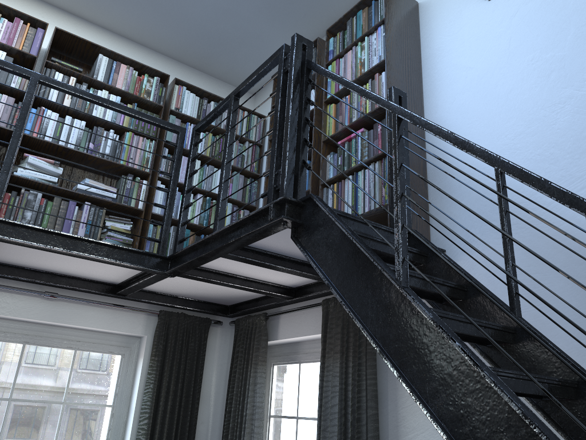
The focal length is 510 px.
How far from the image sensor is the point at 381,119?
9.22 ft

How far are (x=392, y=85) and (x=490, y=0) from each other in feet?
2.17

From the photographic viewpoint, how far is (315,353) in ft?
10.6

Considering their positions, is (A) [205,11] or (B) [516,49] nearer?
(B) [516,49]

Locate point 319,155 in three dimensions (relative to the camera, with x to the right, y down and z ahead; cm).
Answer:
(16, -27, 316)

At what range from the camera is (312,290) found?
3142mm

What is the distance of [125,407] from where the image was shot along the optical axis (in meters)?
3.48

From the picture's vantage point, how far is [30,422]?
10.3ft

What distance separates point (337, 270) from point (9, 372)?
2.54m

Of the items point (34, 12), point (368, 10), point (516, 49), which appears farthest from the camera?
point (34, 12)

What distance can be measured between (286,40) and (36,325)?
2.77 meters

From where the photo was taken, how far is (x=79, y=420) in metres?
3.31

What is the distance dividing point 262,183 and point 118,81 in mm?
1351

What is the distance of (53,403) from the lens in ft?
10.6

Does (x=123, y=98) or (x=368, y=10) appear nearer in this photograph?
(x=368, y=10)

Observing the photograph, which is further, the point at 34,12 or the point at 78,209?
the point at 34,12

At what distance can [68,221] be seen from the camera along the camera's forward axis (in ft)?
10.6

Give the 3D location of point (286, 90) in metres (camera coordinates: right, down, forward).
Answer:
(-0.03, -0.49, 2.30)

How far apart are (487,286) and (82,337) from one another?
2656 mm

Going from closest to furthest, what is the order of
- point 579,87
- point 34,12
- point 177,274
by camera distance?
1. point 579,87
2. point 177,274
3. point 34,12

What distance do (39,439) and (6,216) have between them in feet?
4.58

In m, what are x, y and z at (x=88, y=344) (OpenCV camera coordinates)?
(-1.39, 0.98, 3.45)

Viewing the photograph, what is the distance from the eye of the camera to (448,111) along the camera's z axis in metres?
2.68
